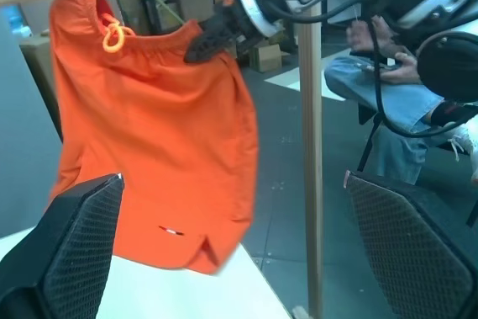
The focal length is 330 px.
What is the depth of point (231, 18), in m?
0.325
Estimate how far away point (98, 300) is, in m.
0.082
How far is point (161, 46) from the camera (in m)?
0.368
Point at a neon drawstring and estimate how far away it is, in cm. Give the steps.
Position in the image: (114, 28)
Edge pixels: (103, 47), (120, 23)
Size in the image = sqrt((120 - 103)**2 + (47 - 23)**2) = 29 px
Actual size ~ 3.3 cm
Distance from the camera = focal length * actual size / size in the image = 330 * 3.3 / 29 = 37.6 cm
